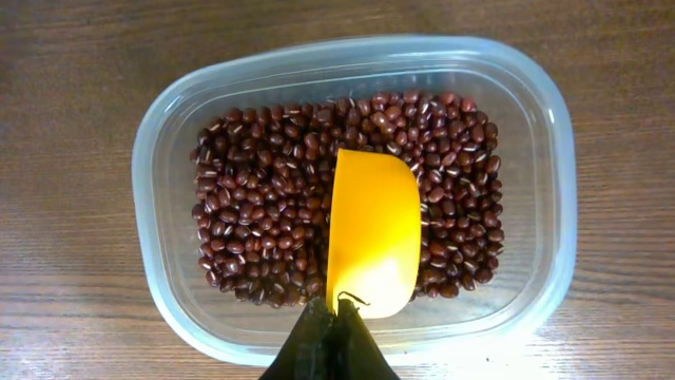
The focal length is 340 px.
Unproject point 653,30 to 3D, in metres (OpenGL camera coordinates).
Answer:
(0.167, 0.083, -0.179)

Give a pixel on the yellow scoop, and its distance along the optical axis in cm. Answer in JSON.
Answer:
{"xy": [374, 227], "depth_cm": 10.9}

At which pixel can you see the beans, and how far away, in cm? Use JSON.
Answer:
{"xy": [253, 222], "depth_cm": 15.5}

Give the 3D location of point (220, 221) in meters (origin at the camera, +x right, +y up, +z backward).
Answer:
(-0.051, -0.014, -0.154)

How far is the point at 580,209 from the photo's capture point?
0.19 metres

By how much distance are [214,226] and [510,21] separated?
0.19 m

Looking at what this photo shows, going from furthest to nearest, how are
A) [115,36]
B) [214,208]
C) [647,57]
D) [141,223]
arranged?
[115,36] → [647,57] → [214,208] → [141,223]

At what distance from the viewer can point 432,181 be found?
15.7 centimetres

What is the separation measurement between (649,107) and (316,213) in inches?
7.36

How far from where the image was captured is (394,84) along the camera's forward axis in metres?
0.14

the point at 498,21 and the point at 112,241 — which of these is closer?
the point at 498,21

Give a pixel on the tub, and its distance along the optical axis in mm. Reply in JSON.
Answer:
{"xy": [159, 158], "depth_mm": 133}

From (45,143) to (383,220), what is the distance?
22.2 cm

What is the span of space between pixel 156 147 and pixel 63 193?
0.13 metres

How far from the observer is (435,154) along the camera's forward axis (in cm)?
15.6

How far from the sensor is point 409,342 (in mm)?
203

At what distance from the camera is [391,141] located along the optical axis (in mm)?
154

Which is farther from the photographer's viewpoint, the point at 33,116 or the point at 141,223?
the point at 33,116

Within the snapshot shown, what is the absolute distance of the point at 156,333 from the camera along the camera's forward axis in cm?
21.6

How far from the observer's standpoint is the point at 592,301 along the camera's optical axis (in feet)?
0.63
